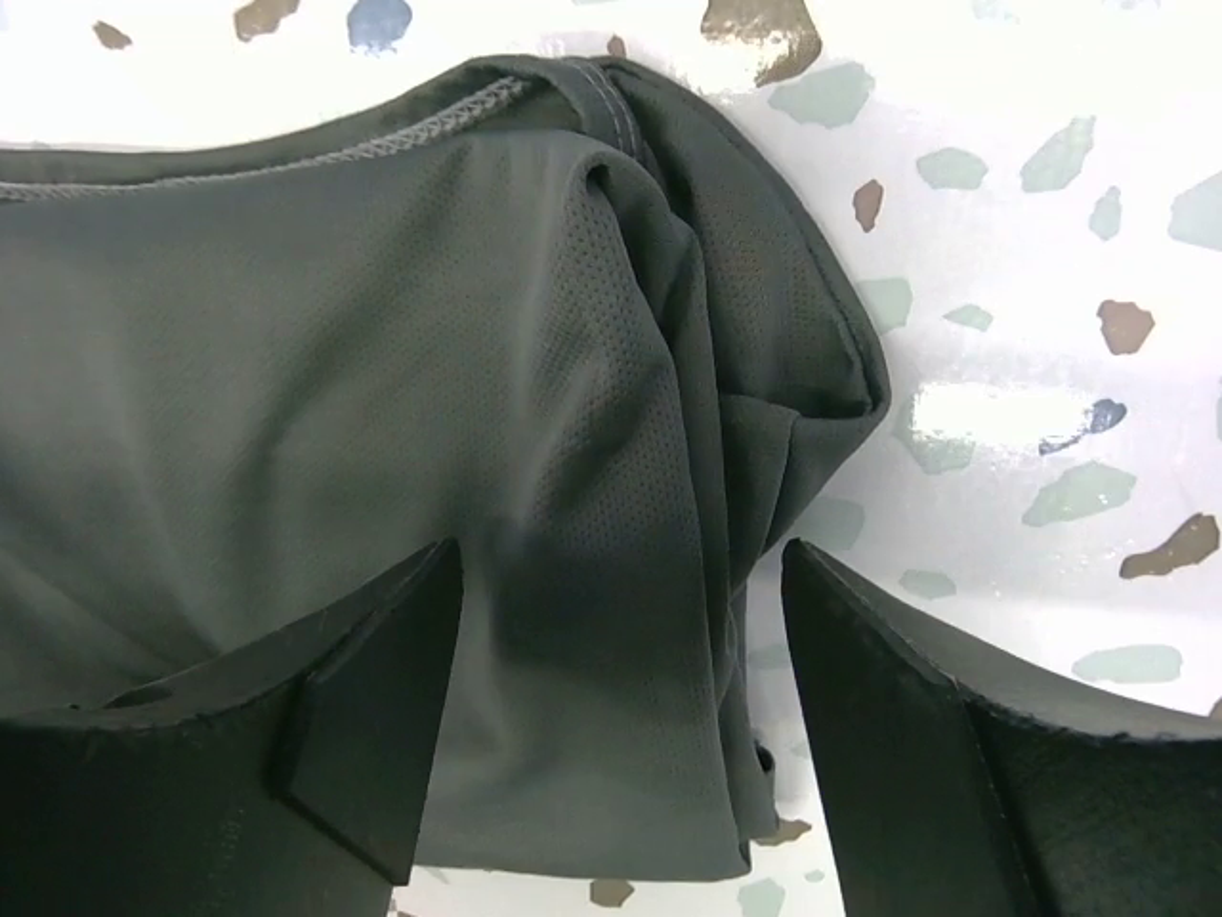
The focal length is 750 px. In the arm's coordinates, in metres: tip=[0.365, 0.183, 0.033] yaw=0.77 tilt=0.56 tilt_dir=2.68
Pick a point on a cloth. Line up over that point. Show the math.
Cloth: pixel (516, 310)
Where the gripper would land: (619, 560)
Gap right in the image: about -0.019 m
Gap up in the image: about 0.048 m
Image right, in the arm's axes = (cos(yaw), sin(yaw)) = (cos(0.77), sin(0.77)) = (0.718, 0.696)
Image up, in the arm's axes = (-sin(yaw), cos(yaw)) = (-0.696, 0.718)
Move = gap right * image right + gap up * image up = -0.019 * (0.718, 0.696) + 0.048 * (-0.696, 0.718) = (-0.047, 0.021) m
New position = tip + move = (0.365, 0.183) + (-0.047, 0.021) = (0.318, 0.204) m
Distance to move = sqrt((-0.047)^2 + 0.021^2) = 0.051 m
Lined up before moving (within 0.02 m)? 0.051 >= 0.02, so no
